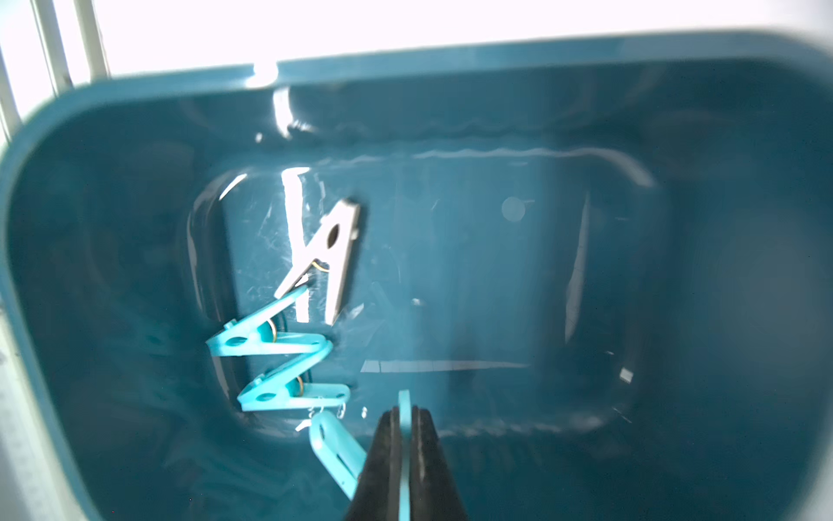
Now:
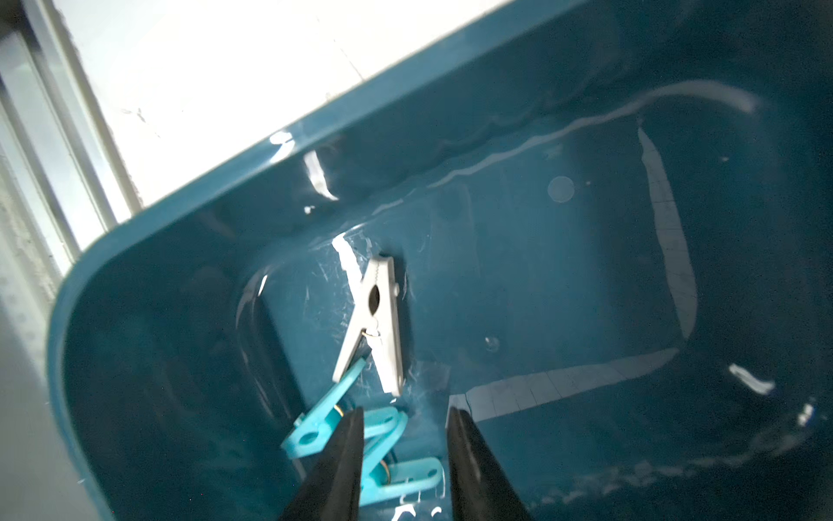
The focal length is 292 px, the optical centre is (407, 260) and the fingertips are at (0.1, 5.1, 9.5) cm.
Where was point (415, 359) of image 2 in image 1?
[353, 299]
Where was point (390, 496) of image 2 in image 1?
[298, 406]
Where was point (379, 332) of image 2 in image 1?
[329, 267]
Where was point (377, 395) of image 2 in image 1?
[310, 322]
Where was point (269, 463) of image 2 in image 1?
[189, 355]
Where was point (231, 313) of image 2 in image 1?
[186, 205]
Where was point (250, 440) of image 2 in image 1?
[173, 330]
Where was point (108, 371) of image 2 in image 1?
[46, 226]
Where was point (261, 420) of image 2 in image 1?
[190, 316]
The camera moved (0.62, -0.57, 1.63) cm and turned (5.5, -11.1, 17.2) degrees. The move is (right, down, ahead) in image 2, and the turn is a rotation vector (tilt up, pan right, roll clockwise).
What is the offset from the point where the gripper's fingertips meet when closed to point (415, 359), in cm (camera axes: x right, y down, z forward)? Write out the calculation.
Match in image 1: (353, 299)
Lens distortion: small, but non-square pixels can throw off triangulation
Depth ~ 12.9 cm
Right of the camera ~ 0.3 cm
Down from the camera ~ 4.1 cm
Offset = (right, down, depth) - fingertips = (0.3, 4.1, 12.9) - (0.1, 5.1, 9.5) = (0.2, -1.0, 3.4) cm
Is that point where the fingertips would close? no
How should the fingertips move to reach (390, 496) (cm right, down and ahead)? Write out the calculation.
Match in image 1: (298, 406)
Lens distortion: small, but non-square pixels can throw off triangulation
Depth ~ 13.3 cm
Right of the camera ~ -0.8 cm
Down from the camera ~ 10.0 cm
Offset = (right, down, depth) - fingertips = (-0.8, 10.0, 13.3) - (0.1, 5.1, 9.5) = (-0.9, 4.9, 3.8) cm
Is that point where the fingertips would close? no
